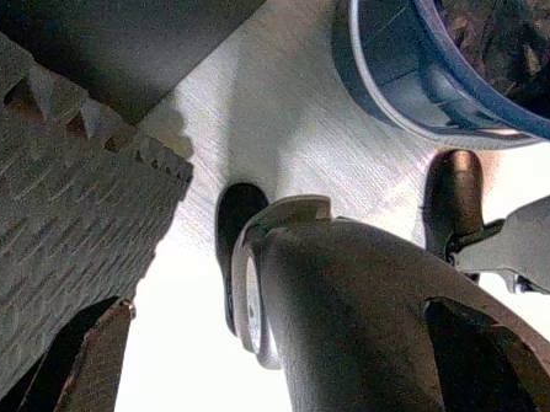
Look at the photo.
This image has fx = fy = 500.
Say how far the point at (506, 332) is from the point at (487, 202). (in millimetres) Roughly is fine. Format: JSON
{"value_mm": 616}
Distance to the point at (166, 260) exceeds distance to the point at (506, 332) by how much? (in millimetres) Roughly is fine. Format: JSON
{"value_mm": 524}
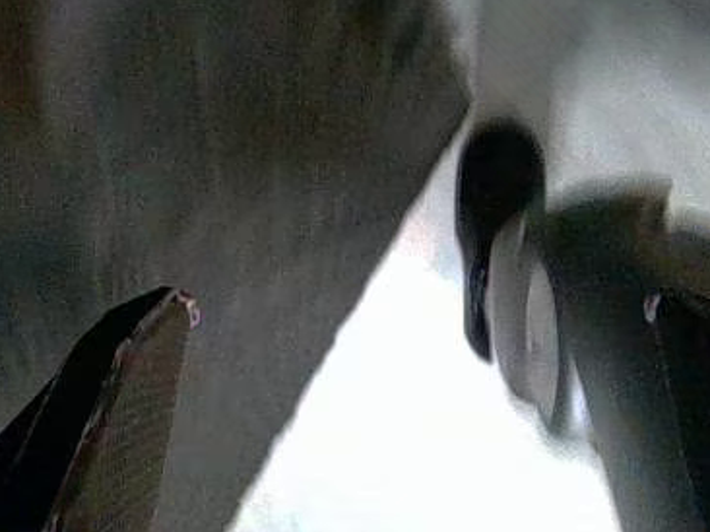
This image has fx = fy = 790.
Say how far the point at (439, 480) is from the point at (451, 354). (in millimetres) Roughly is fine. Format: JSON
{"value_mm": 112}
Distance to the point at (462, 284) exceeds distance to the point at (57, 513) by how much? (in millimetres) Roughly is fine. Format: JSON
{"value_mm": 536}
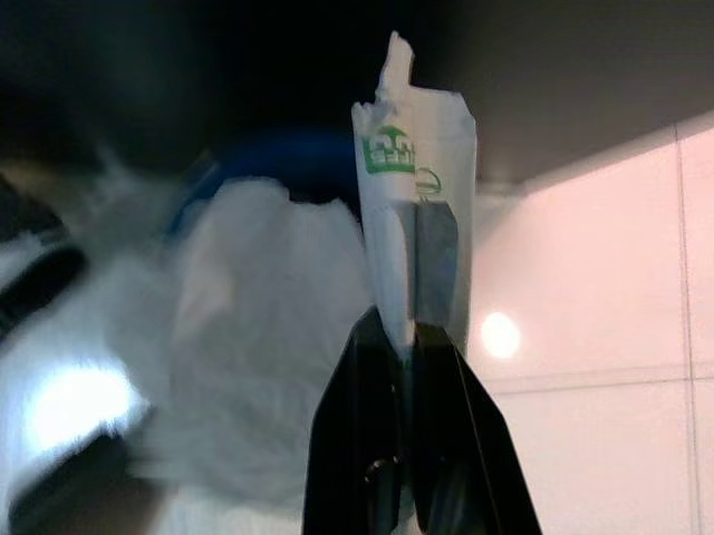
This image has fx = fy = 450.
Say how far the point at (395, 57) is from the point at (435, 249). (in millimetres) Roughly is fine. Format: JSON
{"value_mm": 52}
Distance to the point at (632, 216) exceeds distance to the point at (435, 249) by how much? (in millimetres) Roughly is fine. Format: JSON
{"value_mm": 720}
